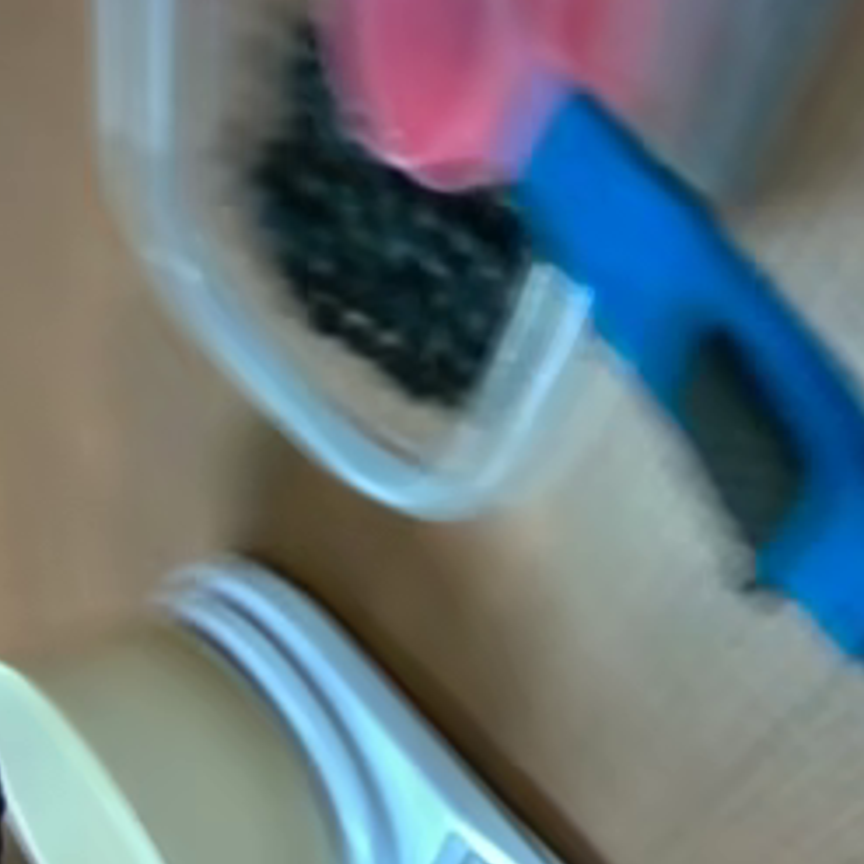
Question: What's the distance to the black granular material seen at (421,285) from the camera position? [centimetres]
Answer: ~22.9 centimeters

